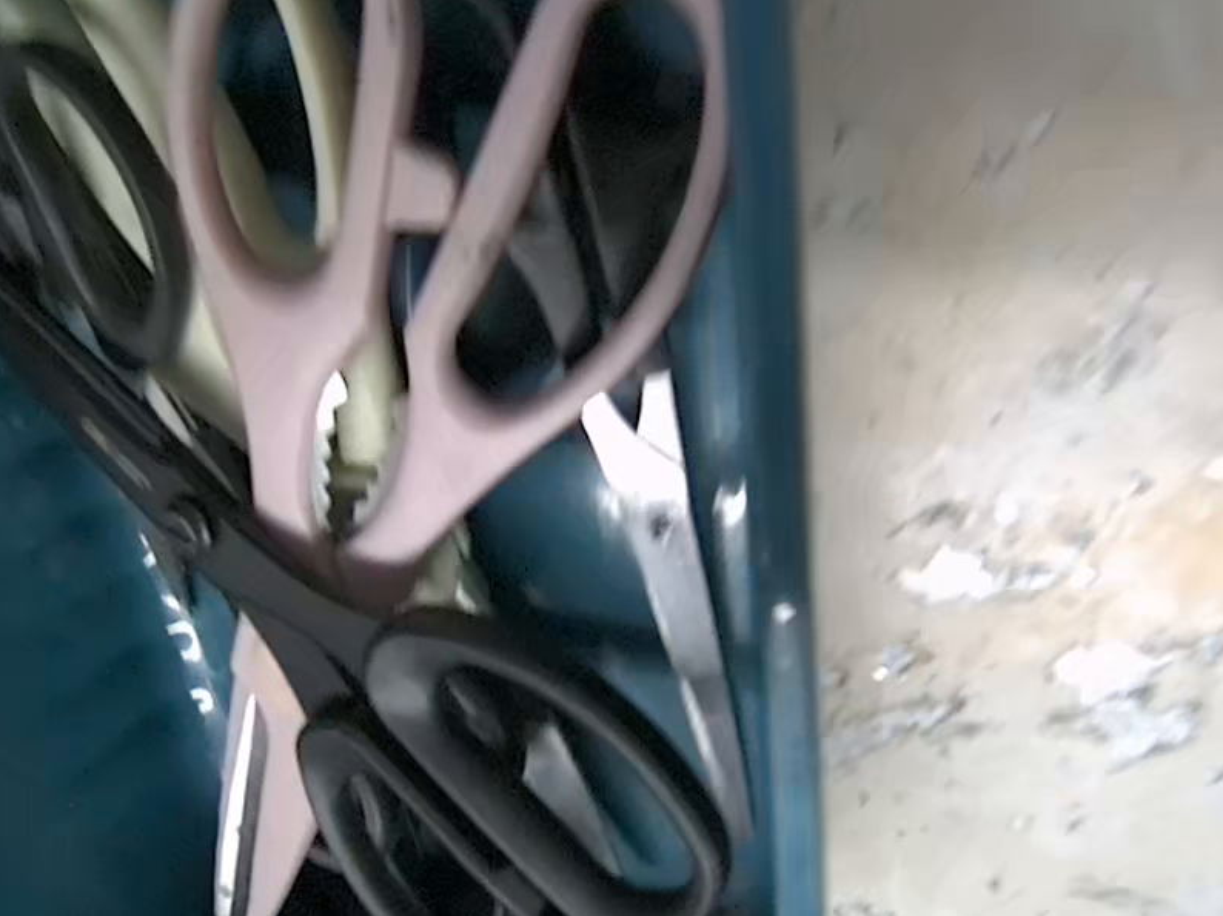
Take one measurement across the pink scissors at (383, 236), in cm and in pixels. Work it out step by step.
Real size ≈ 7.0 cm
Edge pixels: (179, 199), (686, 292)
Size in the image = √((686 − 179)² + (292 − 199)²) = 515 px
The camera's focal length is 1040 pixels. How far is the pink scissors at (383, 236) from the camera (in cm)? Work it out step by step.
Depth = focal length × real size ÷ size in the image = 1040 × 7.0 ÷ 515 = 14.1 cm
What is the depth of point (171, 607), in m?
0.221
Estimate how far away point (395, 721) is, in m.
0.166
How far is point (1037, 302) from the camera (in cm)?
14.5
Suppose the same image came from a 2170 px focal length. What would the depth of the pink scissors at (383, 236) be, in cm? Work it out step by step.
Depth = focal length × real size ÷ size in the image = 2170 × 7.0 ÷ 515 = 29.5 cm
